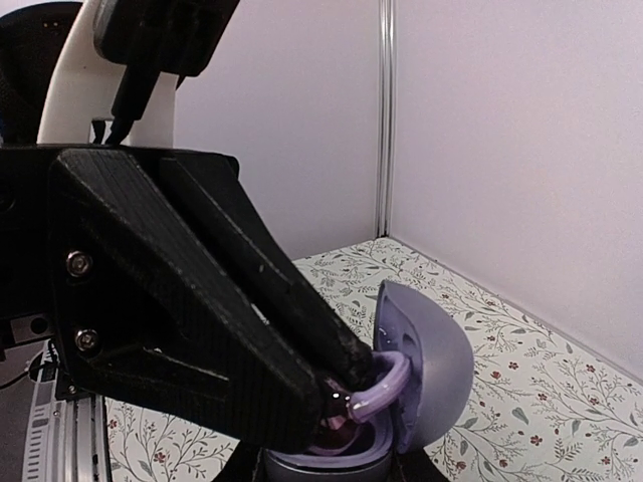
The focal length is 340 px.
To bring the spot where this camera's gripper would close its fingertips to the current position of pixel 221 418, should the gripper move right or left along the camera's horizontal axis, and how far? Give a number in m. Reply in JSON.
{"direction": "left", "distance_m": 0.020}

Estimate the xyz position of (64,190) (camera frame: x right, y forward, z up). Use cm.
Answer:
(-5.4, 5.7, 1.0)

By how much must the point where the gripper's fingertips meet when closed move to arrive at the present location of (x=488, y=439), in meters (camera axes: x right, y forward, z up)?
(0.203, 0.244, -0.193)

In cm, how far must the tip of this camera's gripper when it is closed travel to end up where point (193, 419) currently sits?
4.7

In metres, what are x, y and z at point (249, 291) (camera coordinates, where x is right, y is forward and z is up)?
(-0.015, 0.070, -0.011)

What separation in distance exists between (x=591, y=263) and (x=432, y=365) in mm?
583

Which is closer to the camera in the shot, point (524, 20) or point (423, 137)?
point (524, 20)

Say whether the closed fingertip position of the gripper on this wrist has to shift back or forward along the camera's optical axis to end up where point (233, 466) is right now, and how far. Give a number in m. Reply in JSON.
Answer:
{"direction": "back", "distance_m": 0.034}

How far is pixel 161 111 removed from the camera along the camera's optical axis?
10.7 cm

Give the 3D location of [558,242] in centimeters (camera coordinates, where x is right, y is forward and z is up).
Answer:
(41.9, 51.0, -0.5)

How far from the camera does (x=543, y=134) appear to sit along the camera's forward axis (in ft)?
1.63

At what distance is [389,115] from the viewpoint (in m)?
0.83

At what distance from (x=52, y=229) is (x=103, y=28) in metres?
0.05

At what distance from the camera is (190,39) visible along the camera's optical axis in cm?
7.9

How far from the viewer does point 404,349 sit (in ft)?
0.24

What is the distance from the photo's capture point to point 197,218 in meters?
0.08

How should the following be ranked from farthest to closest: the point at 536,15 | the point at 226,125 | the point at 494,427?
the point at 226,125
the point at 536,15
the point at 494,427

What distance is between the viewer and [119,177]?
2.48 inches

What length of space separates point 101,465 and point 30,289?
1.286 feet

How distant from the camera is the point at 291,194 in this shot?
0.80 m

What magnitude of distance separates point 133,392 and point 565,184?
63.2cm

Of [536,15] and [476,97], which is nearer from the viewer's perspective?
[536,15]

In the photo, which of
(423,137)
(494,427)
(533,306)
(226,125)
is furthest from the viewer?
(423,137)

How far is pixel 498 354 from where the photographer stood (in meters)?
0.48

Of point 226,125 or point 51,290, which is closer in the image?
point 51,290

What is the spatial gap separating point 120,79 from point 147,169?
3.5 cm

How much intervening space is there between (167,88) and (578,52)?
1.990 feet
